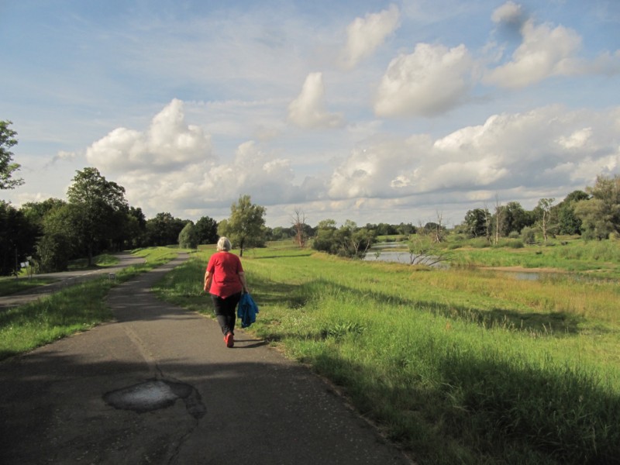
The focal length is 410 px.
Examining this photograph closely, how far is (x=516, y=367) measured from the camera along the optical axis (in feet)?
15.8

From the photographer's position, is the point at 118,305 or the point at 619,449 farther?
the point at 118,305

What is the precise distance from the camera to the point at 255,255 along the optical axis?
71.6 meters

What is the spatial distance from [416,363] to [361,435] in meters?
1.84

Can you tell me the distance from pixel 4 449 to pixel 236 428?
6.63 ft

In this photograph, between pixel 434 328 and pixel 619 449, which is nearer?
pixel 619 449

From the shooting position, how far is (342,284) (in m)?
20.6

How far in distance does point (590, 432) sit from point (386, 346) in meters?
2.90

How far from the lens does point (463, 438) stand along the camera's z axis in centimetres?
366

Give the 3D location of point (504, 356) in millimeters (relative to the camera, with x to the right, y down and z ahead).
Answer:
(2559, 1633, 5398)

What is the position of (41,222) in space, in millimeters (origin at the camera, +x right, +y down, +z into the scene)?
(-30455, -1099, 46625)

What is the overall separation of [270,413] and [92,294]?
13.0 meters

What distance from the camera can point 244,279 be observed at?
7.48m

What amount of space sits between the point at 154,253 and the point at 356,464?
234ft

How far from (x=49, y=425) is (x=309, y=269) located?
31991 mm

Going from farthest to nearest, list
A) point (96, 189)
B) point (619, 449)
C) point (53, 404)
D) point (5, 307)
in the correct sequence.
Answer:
point (96, 189) → point (5, 307) → point (53, 404) → point (619, 449)

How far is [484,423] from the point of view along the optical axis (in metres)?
3.91

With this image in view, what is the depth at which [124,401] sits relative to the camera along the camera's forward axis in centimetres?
465

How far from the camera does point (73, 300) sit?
1291 cm

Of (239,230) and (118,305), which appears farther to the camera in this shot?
(239,230)

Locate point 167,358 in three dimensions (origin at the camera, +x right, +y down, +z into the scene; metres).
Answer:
(-2.19, 1.93, 6.29)

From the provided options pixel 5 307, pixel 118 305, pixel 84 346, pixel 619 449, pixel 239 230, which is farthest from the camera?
pixel 239 230

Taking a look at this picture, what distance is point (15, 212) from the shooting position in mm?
35906
